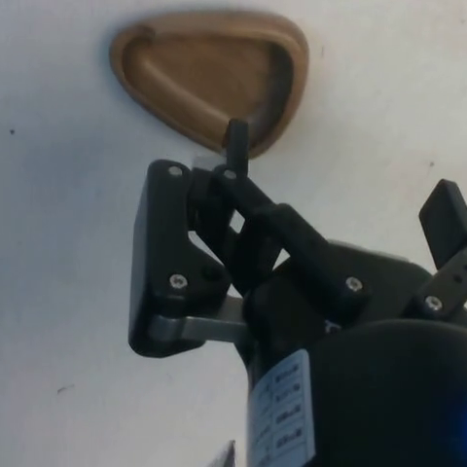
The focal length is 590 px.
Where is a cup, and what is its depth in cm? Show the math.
Position in the image: (212, 75)
Edge pixels: (110, 60), (302, 92)
Apparent span = sqrt((302 - 110)**2 + (92 - 60)**2) = 195 px
Actual span ~ 10.0 cm
Distance = focal length * actual span / apparent span = 590 * 10.0 / 195 = 30.3 cm
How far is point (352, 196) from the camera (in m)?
0.373
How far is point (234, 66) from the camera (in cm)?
30.9
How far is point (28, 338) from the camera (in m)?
0.419
